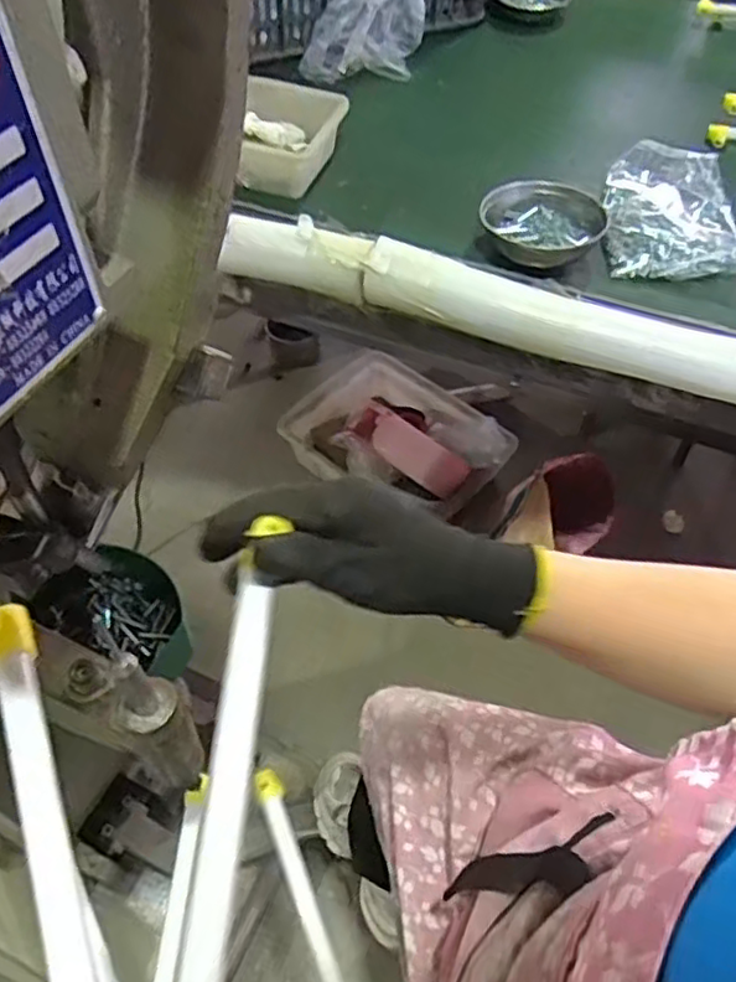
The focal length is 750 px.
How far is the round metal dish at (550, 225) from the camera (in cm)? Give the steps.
Endpoints: (479, 223), (608, 223)
Actual size ≈ 15.6 cm
Apparent size = 608 - 479 = 129 px
Depth = focal length · actual size / apparent size = 750 · 15.6 / 129 = 90.7 cm
